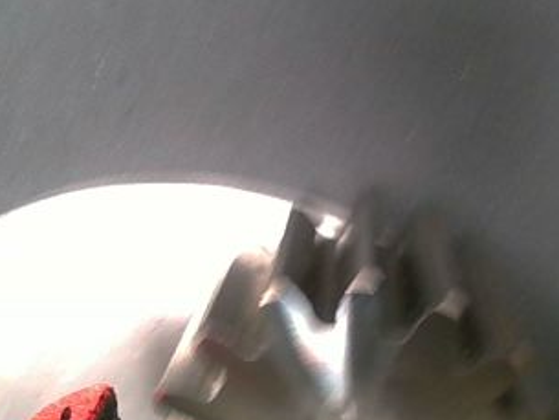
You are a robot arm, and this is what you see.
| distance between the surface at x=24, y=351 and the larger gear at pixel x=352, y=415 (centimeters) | 6 |
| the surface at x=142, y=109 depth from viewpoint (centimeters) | 11 |
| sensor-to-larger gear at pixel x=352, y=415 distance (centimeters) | 8 |
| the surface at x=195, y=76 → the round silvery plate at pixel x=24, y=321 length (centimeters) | 5 |
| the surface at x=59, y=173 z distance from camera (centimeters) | 12 |
